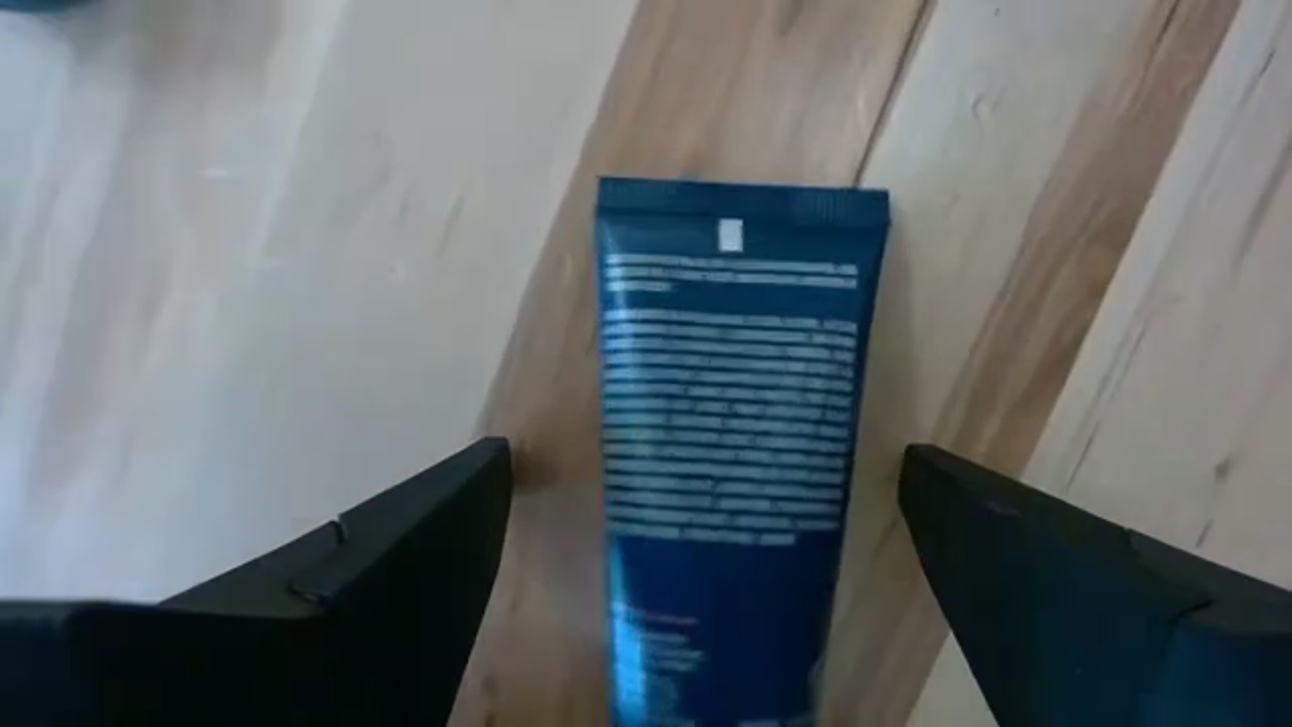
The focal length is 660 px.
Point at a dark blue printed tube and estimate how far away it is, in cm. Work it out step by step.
Position in the image: (737, 265)
Opposite edges: (604, 451), (852, 463)
Size in pixels = √((852 − 604)² + (463 − 451)²) = 248 px
Real size ≈ 3.6 cm
Distance = focal length × real size ÷ size in pixels = 660 × 3.6 ÷ 248 = 9.6 cm
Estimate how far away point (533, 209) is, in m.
0.10
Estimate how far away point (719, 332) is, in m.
0.10
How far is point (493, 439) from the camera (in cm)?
10.5
